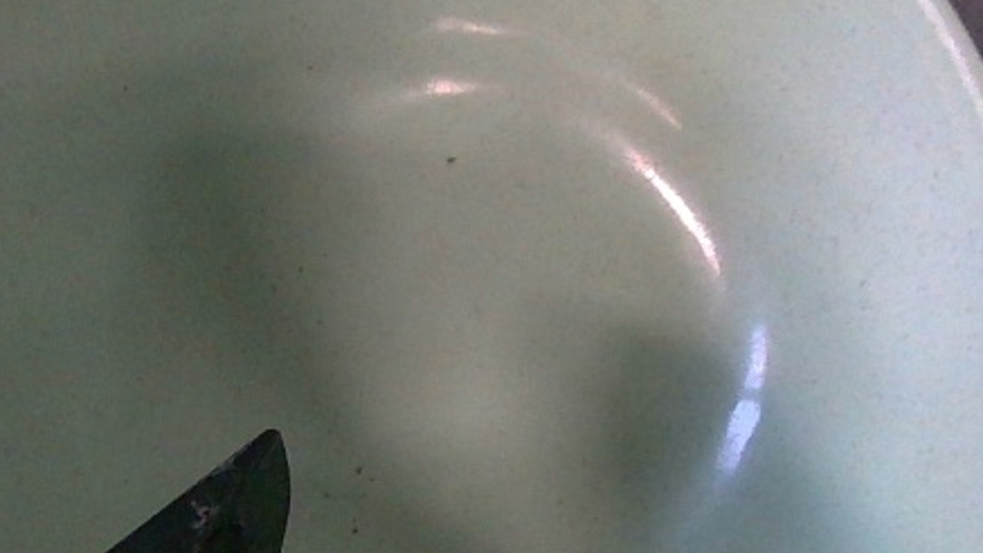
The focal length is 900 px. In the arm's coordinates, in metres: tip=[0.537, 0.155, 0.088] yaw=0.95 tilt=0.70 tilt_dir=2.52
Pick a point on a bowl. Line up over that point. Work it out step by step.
Bowl: at (426, 97)
Going straight down, the gripper lands at: (612, 443)
Error right in the picture: about -0.032 m
Error up in the picture: about 0.056 m
Picture right, in the arm's axes = (cos(yaw), sin(yaw)) = (cos(0.95), sin(0.95)) = (0.582, 0.813)
Picture up, in the arm's axes = (-sin(yaw), cos(yaw)) = (-0.813, 0.582)
Move = error right * picture right + error up * picture up = -0.032 * (0.582, 0.813) + 0.056 * (-0.813, 0.582) = (-0.064, 0.007) m
New position = tip + move = (0.537, 0.155) + (-0.064, 0.007) = (0.473, 0.162) m
Distance to move = sqrt((-0.064)^2 + 0.007^2) = 0.064 m
Lined up before the move (within 0.02 m)? 0.064 >= 0.02, so no
